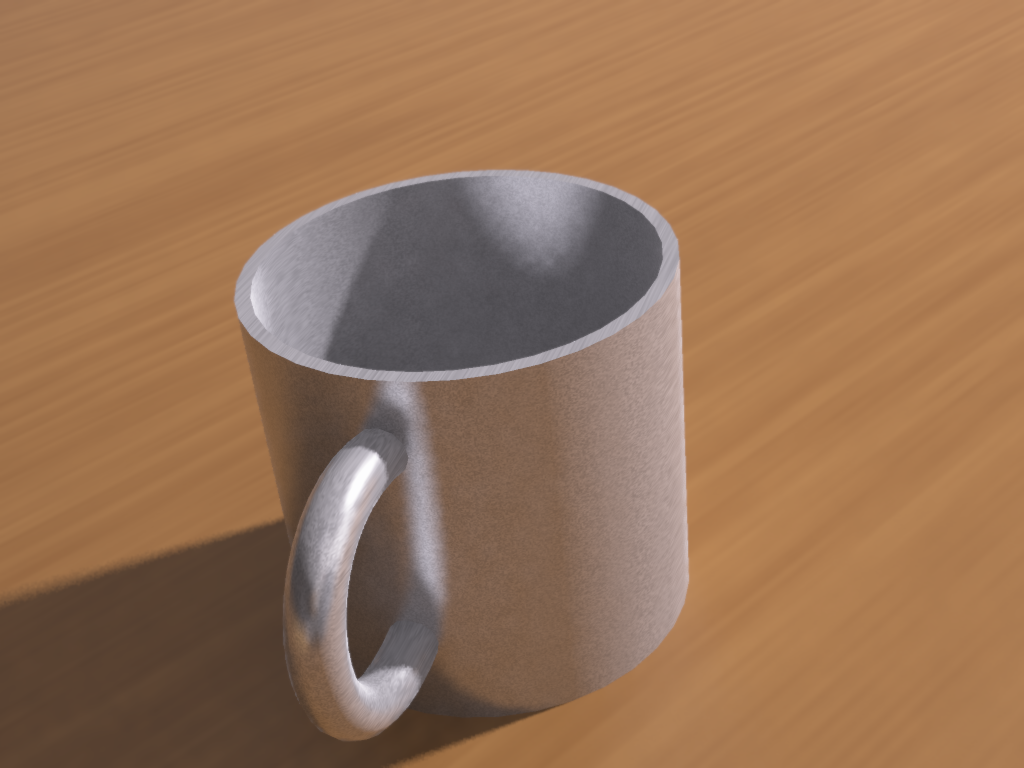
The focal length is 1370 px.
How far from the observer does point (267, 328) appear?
0.268 metres

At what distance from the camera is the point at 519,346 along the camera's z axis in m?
0.312

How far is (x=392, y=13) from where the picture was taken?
649 millimetres

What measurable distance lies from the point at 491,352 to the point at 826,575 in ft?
0.292

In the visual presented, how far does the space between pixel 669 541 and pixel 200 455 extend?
13.7 cm

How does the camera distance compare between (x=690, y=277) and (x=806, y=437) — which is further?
(x=690, y=277)

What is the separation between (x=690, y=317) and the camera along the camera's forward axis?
0.385m

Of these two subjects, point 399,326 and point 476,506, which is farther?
point 399,326

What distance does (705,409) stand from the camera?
1.134 feet

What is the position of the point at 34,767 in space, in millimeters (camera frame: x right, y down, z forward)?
(-92, 74, 264)

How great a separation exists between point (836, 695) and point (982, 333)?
5.56 inches

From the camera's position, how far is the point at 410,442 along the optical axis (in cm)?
23.0

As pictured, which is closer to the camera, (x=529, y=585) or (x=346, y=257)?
(x=529, y=585)

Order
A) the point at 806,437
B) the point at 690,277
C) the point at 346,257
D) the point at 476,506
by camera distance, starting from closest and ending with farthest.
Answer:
the point at 476,506 → the point at 346,257 → the point at 806,437 → the point at 690,277

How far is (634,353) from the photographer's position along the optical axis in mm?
237

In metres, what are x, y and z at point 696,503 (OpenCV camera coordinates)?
(0.042, 0.027, 0.314)

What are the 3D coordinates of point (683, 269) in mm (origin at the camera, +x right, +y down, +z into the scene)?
(51, -34, 409)

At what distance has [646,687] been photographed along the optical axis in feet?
0.876

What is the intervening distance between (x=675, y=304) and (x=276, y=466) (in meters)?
0.081

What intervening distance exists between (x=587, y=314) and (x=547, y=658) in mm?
79

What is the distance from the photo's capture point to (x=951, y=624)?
0.274 meters

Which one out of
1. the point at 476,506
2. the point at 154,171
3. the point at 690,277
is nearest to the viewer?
the point at 476,506

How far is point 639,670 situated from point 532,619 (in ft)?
0.103
